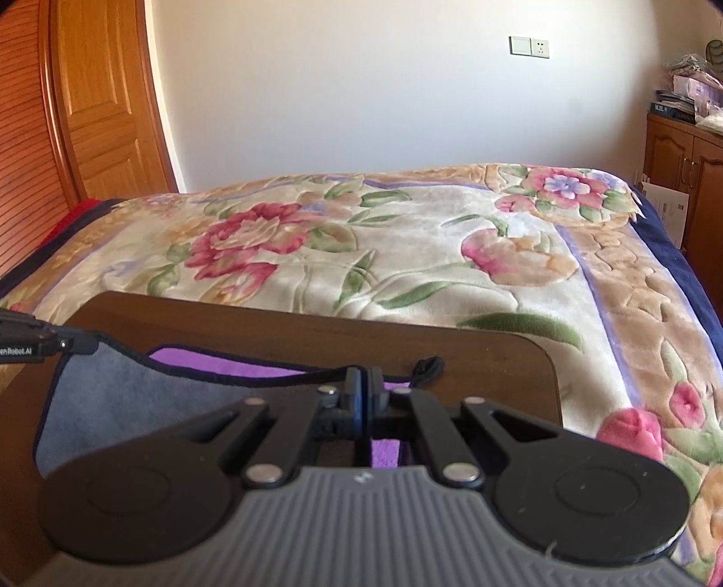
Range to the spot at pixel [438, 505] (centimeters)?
Approximately 4.7 centimeters.
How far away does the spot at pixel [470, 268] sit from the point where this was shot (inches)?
Approximately 15.6 inches.
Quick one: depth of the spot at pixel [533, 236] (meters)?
Approximately 0.447 meters.
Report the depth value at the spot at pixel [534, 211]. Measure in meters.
Approximately 0.521 meters.
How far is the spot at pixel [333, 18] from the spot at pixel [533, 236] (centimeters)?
Approximately 131.6 centimeters.
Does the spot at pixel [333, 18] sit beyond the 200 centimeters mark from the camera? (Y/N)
N.
